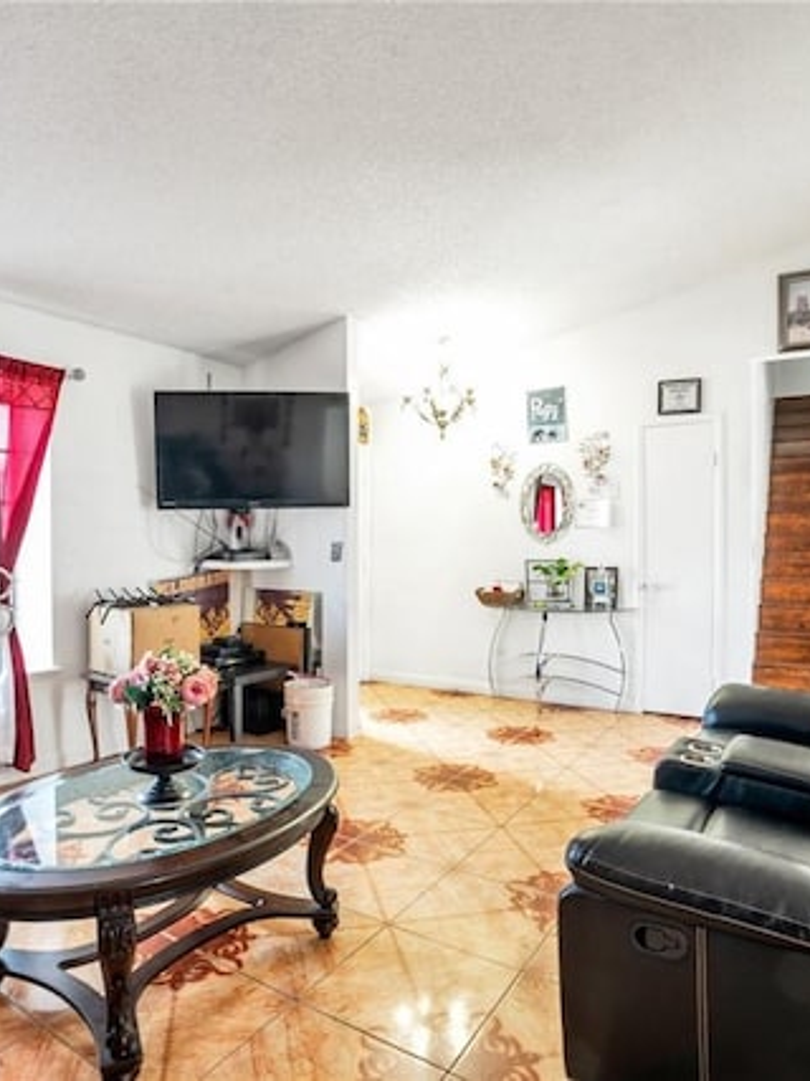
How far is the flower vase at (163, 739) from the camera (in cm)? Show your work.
Endpoints: (159, 707), (159, 765)
Real span ≈ 18.2 cm
Span in pixels = 765 − 707 = 58 px
Focal length ≈ 710 px
Distance from the camera = focal length × real span / span in pixels = 710 × 18.2 / 58 = 222.8 cm
